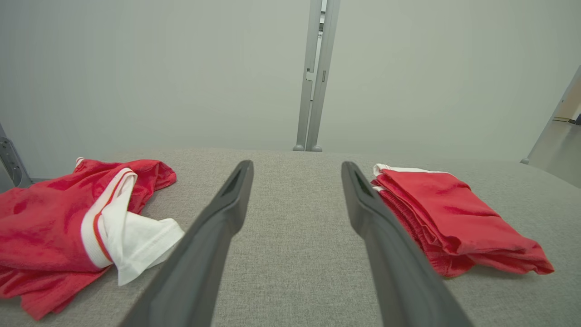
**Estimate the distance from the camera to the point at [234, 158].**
Approximately 422 mm

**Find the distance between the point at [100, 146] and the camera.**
Approximately 752 mm

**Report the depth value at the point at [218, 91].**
Approximately 706 mm

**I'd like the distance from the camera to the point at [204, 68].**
Approximately 671 mm

